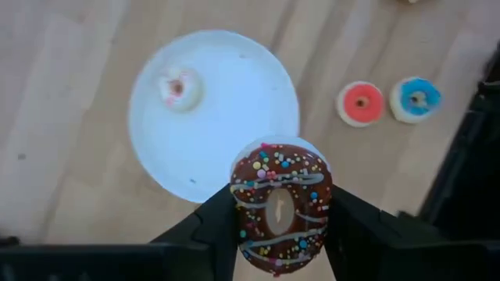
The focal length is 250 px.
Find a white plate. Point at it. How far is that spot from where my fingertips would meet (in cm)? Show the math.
Where the fingertips would meet: pixel (275, 187), depth ≈ 11.0 cm
White plate: pixel (188, 144), depth ≈ 30.7 cm
Ahead = object depth − fingertip depth = 30.7 − 11.0 = 19.7 cm
Right of the fingertips ≈ -8.7 cm
Down from the fingertips ≈ -1.8 cm
Distance = √(ahead² + right² + down²) = √(19.7² + (-8.7)² + (-1.8)²) = 21.6 cm
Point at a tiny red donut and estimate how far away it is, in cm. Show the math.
Pixel: (360, 102)
Edge pixels: (337, 103), (383, 103)
Size in the image = 383 − 337 = 46 px
True size ≈ 4.9 cm
Depth = focal length × true size ÷ size in the image = 250 × 4.9 ÷ 46 = 26.6 cm
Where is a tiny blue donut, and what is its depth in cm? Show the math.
Pixel: (416, 96)
Edge pixels: (404, 79), (424, 119)
Size in the image = √((424 − 404)² + (119 − 79)²) = 45 px
True size ≈ 5.0 cm
Depth = focal length × true size ÷ size in the image = 250 × 5.0 ÷ 45 = 27.8 cm
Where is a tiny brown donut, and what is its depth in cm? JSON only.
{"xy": [282, 171], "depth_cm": 8.6}
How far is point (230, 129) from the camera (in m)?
0.30
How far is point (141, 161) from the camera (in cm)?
30.4
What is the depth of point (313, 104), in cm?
30.7
